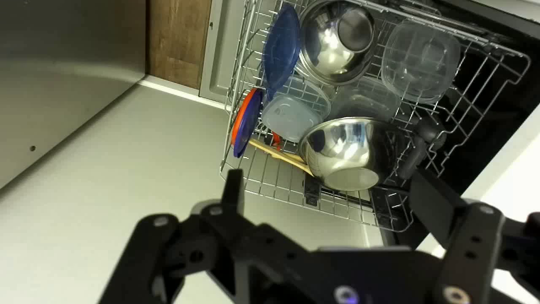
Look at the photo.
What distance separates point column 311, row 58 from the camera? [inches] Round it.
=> 27 in
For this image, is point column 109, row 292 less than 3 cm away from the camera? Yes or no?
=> No
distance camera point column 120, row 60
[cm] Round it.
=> 104 cm
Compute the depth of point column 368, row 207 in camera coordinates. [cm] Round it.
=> 95 cm
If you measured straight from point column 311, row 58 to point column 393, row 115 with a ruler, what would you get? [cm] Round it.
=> 27 cm
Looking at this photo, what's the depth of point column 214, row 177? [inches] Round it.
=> 37 in
